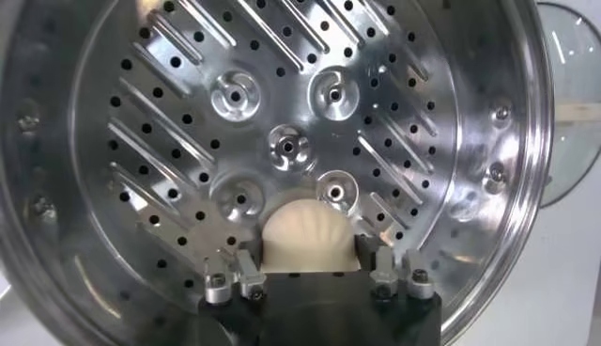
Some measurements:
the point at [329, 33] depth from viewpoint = 22.3 cm
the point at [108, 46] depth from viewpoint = 19.3 cm
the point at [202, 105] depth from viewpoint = 21.4 cm
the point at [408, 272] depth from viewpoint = 16.1 cm
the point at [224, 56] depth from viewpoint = 21.1 cm
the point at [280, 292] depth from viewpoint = 15.2 cm
